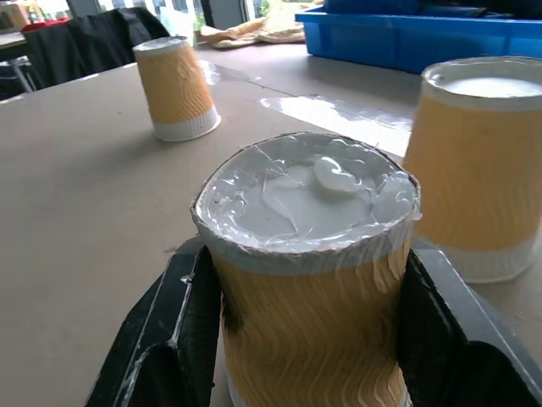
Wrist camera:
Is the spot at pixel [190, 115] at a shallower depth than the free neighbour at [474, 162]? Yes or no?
No.
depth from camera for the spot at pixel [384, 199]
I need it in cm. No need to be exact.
About 7 cm from the camera.
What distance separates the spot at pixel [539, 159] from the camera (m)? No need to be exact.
Somewhere near 0.13 m.
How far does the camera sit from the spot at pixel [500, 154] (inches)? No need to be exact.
About 5 in from the camera.
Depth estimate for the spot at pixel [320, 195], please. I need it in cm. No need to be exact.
8 cm.
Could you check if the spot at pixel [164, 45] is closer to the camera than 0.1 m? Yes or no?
No.
